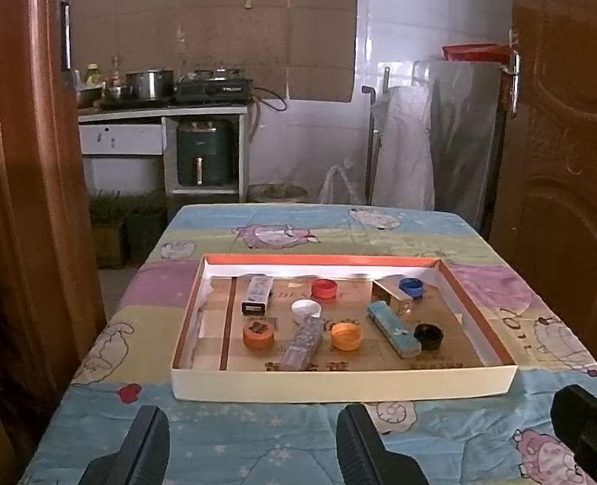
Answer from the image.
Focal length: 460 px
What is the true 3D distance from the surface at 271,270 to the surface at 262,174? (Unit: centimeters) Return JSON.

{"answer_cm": 185.5}

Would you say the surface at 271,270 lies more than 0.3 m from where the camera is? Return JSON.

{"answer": true}

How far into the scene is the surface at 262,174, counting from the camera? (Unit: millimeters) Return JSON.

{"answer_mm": 2367}

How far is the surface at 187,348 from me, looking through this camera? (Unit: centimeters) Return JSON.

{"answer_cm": 40.7}

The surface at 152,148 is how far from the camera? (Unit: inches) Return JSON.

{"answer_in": 72.5}

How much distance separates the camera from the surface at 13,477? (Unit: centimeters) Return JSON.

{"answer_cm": 26.5}

